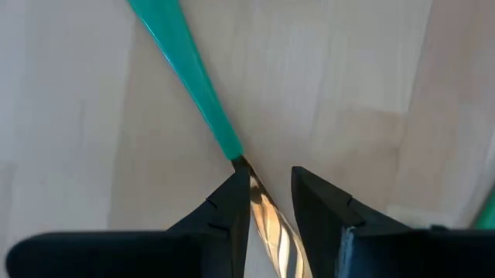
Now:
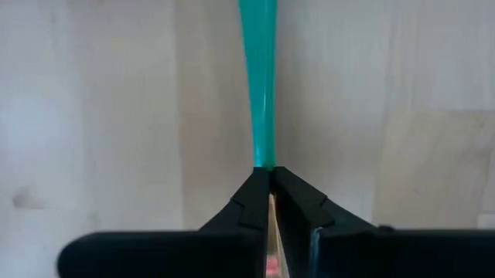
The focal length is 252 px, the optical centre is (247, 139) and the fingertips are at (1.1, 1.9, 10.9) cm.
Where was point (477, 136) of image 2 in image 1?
[390, 134]
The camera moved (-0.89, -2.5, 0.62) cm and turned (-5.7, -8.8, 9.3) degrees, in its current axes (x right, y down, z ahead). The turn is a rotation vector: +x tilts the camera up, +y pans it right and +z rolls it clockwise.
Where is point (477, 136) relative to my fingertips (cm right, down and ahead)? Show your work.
Match in image 1: (390, 134)
Lens distortion: small
Without the rotation = (390, 134) rotated by (5.7, 8.8, -9.3) degrees = (443, 78)
Shift in y = 78 − 136 = -58 px
Pixels from centre = 78 − 139 = -61 px
Depth = (focal length × move down − pixels from centre × move ahead) ÷ shift = (252 × (-2.5) − (-61) × 0.62) ÷ (-58) = (-630 − (-37.82)) ÷ (-58) = -592.18 ÷ (-58) = 10.2 cm
Right of the camera = (x − centre x) × depth ÷ focal length = (477 − 247) × 10.2 ÷ 252 = 9.3 cm
Down from the camera = (y − centre y) × depth ÷ focal length = (136 − 139) × 10.2 ÷ 252 = -0.1 cm
From the fingertips = (right, down, depth) − fingertips = (9.3, -0.1, 10.2) − (1.1, 1.9, 10.9) = (8.2, -2.0, -0.7) cm
Between the fingers? no
